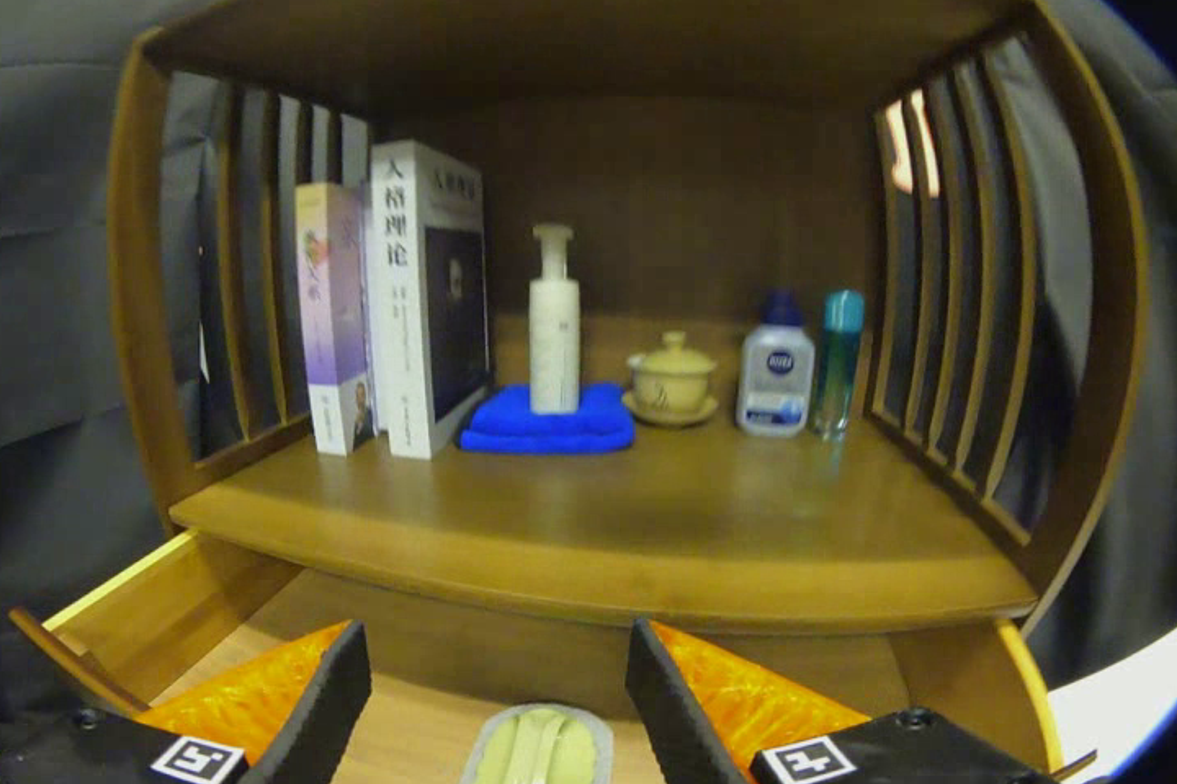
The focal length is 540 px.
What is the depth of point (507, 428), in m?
0.420
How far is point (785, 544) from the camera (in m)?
0.262
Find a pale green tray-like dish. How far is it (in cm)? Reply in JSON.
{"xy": [533, 779], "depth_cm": 20.1}
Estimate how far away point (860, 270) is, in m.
0.439
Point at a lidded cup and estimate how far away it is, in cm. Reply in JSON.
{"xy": [671, 381], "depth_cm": 43.8}
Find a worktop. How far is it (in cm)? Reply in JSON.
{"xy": [597, 530], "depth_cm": 29.6}
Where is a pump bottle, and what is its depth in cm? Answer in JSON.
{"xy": [553, 317], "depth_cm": 44.7}
